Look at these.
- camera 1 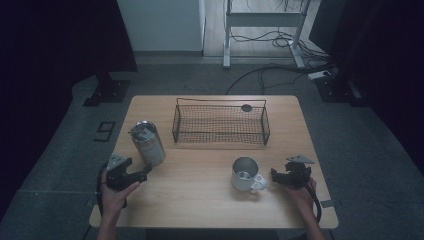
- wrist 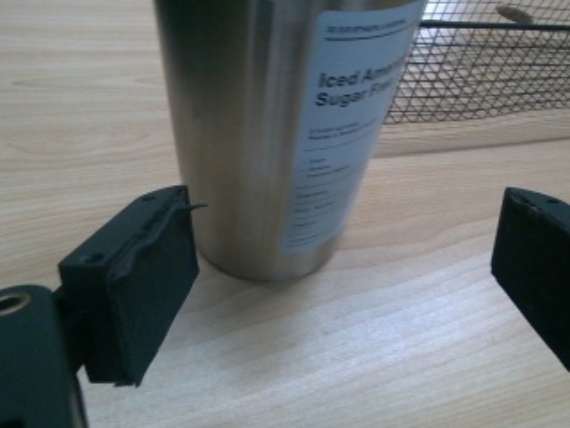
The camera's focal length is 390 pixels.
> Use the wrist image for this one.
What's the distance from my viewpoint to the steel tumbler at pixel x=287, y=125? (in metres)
0.119 metres
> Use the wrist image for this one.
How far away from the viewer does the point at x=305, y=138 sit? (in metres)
0.123 metres
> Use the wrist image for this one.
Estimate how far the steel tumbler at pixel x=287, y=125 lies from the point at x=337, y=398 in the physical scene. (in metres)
0.119 metres
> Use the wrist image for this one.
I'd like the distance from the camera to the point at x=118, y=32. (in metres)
0.332 metres
